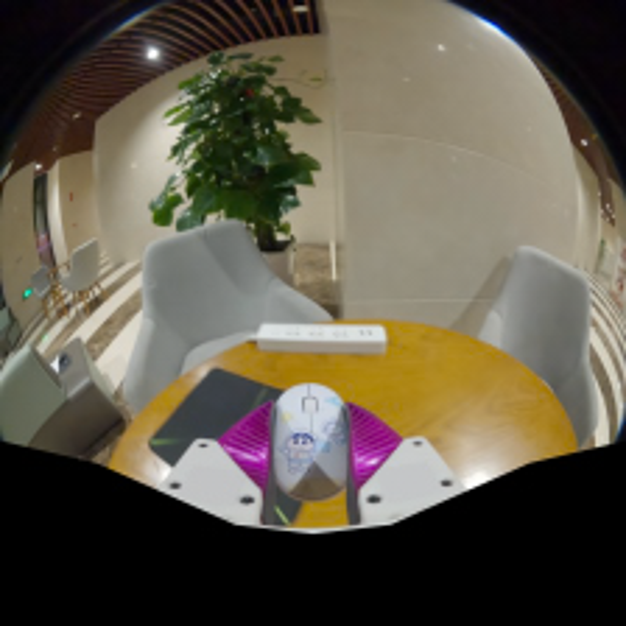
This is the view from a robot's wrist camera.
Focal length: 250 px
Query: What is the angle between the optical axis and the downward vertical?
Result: Roughly 56°
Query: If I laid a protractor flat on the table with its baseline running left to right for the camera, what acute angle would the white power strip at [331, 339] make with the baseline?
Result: Roughly 5°
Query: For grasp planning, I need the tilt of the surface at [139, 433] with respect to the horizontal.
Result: Roughly 0°
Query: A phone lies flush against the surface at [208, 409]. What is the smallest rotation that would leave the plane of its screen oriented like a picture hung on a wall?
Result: Roughly 90°
